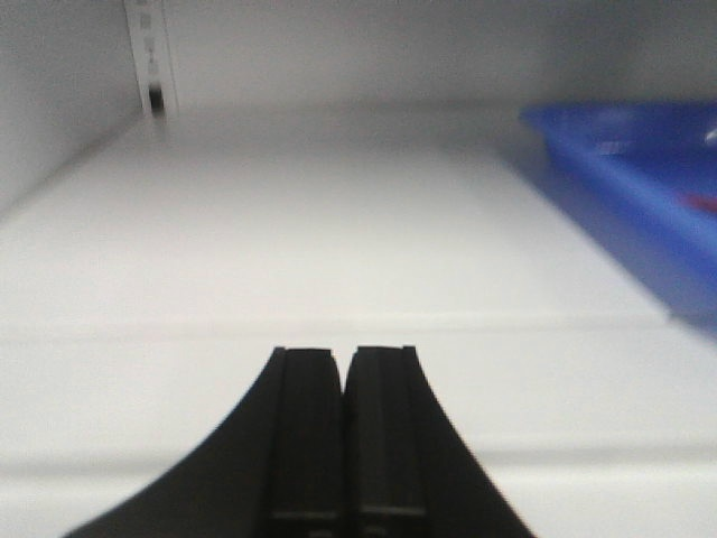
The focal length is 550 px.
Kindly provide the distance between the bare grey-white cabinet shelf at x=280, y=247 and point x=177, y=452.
126 mm
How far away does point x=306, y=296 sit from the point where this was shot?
225 mm
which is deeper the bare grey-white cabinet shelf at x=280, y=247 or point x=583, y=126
point x=583, y=126
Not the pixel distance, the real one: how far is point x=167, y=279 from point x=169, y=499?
178 mm
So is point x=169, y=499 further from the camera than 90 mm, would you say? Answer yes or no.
no
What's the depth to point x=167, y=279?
238 mm
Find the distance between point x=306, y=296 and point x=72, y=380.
88 mm
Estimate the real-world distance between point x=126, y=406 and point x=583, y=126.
333 mm
